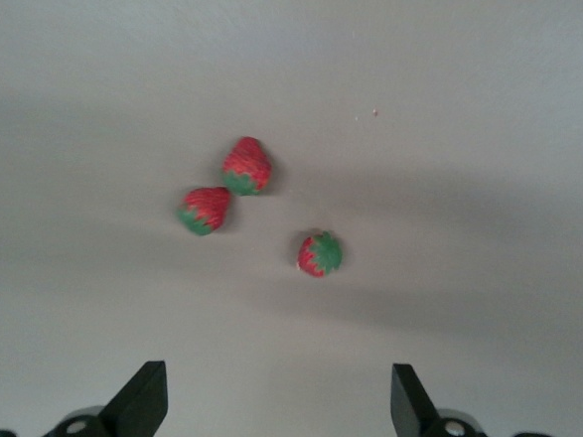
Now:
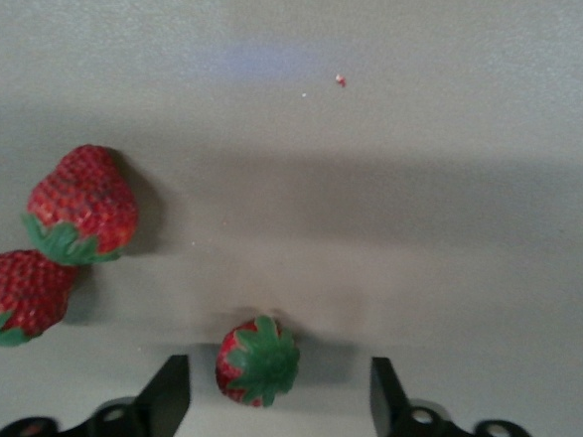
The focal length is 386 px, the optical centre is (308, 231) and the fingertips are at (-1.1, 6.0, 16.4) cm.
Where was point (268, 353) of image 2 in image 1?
[329, 248]
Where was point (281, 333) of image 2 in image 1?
[334, 240]
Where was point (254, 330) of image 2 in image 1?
[321, 237]
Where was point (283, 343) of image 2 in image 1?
[335, 245]
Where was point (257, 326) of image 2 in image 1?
[323, 235]
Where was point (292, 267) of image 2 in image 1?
[341, 207]
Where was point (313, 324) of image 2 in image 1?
[349, 240]
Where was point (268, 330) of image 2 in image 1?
[328, 237]
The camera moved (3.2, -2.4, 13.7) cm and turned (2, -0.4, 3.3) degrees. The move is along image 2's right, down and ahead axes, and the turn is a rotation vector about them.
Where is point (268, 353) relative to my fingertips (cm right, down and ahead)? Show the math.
Same point in image 1: (329, 248)
Lens distortion: small
Without the rotation = (329, 248) rotated by (-2, 0.4, -3.3) degrees = (333, 260)
Parallax in y = 260 - 353 = -93 px
Pixels from centre = 260 - 231 = 29 px
Depth = (focal length * move down - pixels from centre * move ahead) / parallax = (386 * (-2.4) - 29 * 13.7) / (-93) = (-926.4 - 397.3) / (-93) = -1323.7 / (-93) = 14.2 cm
Right of the camera = (x - centre x) * depth / focal length = (268 - 308) * 14.2 / 386 = -1.5 cm
Down from the camera = (y - centre y) * depth / focal length = (353 - 231) * 14.2 / 386 = 4.5 cm
Offset = (right, down, depth) - fingertips = (-1.5, 4.5, 14.2) - (-1.1, 6.0, 16.4) = (-0.4, -1.5, -2.2) cm
Between the fingers? maybe
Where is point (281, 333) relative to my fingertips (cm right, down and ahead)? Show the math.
Same point in image 1: (334, 240)
Lens distortion: small
Without the rotation = (334, 240) rotated by (-2, 0.4, -3.3) degrees = (338, 252)
Parallax in y = 252 - 333 = -81 px
Pixels from centre = 252 - 231 = 21 px
Depth = (focal length * move down - pixels from centre * move ahead) / parallax = (386 * (-2.4) - 21 * 13.7) / (-81) = (-926.4 - 287.7) / (-81) = -1214.1 / (-81) = 15.0 cm
Right of the camera = (x - centre x) * depth / focal length = (281 - 308) * 15.0 / 386 = -1.0 cm
Down from the camera = (y - centre y) * depth / focal length = (333 - 231) * 15.0 / 386 = 4.0 cm
Offset = (right, down, depth) - fingertips = (-1.0, 4.0, 15.0) - (-1.1, 6.0, 16.4) = (0.1, -2.0, -1.4) cm
Between the fingers? no
